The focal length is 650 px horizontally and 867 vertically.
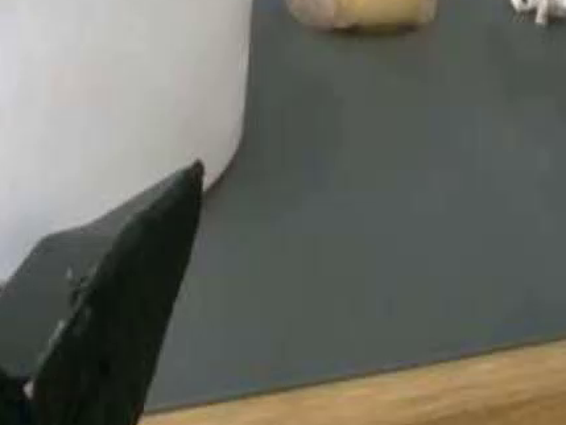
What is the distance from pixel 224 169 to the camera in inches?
11.19

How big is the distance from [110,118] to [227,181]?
75 millimetres

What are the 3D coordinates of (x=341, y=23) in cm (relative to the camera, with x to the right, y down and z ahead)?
(4.0, -9.5, 42.7)

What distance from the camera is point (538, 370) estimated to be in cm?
18.0

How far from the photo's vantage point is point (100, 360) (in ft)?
0.319

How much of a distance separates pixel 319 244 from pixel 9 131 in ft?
0.342

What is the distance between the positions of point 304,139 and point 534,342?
155 millimetres

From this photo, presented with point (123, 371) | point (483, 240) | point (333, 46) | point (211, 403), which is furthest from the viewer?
point (333, 46)

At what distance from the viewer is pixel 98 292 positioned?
0.318ft

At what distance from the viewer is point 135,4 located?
0.209 metres

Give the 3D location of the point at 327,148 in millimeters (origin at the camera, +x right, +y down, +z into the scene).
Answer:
(22, -23, 304)

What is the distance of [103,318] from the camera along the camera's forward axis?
0.098 meters

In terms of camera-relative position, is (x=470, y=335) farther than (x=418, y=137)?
No

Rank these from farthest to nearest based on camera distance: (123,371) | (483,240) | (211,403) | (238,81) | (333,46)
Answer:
(333,46)
(238,81)
(483,240)
(211,403)
(123,371)

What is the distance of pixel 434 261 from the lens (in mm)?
226

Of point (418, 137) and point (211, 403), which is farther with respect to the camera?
point (418, 137)

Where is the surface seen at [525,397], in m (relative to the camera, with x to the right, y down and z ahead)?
(0.070, 0.040, 0.176)

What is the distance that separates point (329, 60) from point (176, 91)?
18.2cm

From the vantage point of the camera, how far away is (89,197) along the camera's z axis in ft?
0.737

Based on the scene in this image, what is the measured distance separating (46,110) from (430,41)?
275mm

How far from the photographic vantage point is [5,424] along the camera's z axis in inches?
3.29

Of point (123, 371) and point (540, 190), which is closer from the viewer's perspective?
point (123, 371)

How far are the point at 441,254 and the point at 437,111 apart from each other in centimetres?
11.6
